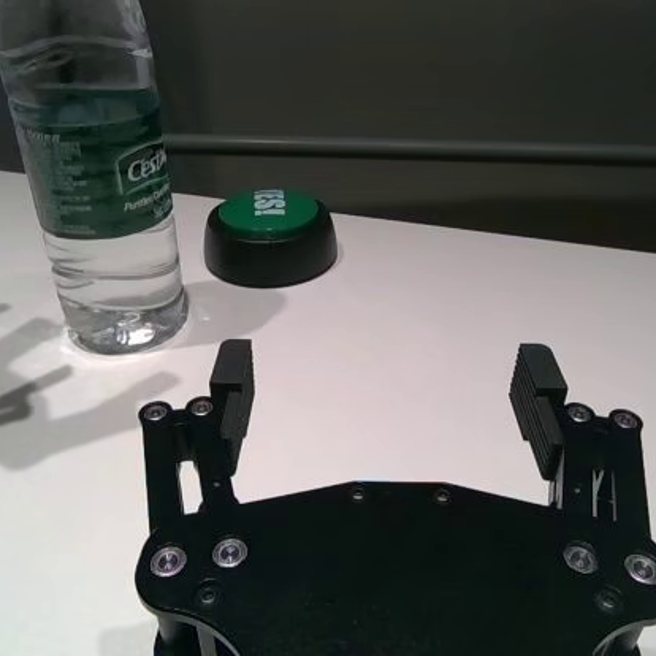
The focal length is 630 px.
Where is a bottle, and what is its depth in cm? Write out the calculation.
Pixel: (94, 133)
Opposite edges: (17, 138), (159, 102)
Apparent span = sqrt((159 - 17)**2 + (138 - 102)**2) = 146 px
Real span ~ 6.0 cm
Depth = focal length * real span / apparent span = 630 * 6.0 / 146 = 25.9 cm
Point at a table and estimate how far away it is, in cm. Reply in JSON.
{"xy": [545, 293], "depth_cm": 36.3}
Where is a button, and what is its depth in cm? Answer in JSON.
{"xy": [271, 232], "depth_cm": 36.4}
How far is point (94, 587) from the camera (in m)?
0.204
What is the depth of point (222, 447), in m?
0.136
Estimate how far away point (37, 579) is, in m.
0.207
